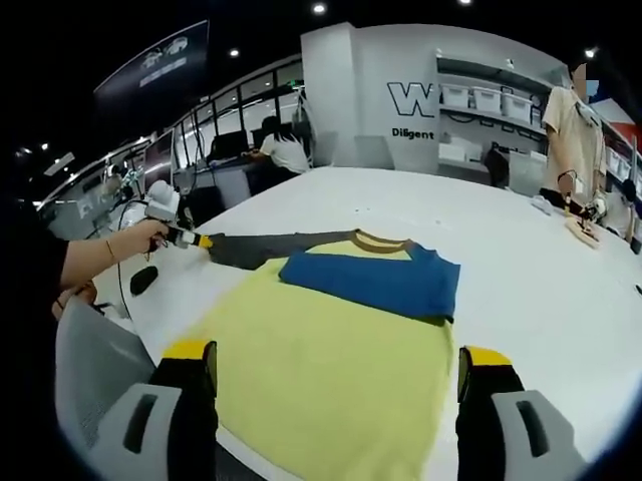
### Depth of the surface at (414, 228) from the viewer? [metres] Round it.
In camera coordinates, the surface at (414, 228) has a depth of 0.48 m.

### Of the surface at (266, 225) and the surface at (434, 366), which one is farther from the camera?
From the camera's viewpoint, the farther of the surface at (434, 366) and the surface at (266, 225) is the surface at (266, 225).

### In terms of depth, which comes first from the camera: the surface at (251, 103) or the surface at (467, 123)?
When the surface at (251, 103) and the surface at (467, 123) are compared by distance to the camera, the closer is the surface at (467, 123).

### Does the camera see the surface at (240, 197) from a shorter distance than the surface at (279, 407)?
no

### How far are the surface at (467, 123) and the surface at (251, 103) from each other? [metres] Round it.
Measured in 3D, the distance from the surface at (467, 123) to the surface at (251, 103) is 3.77 m.

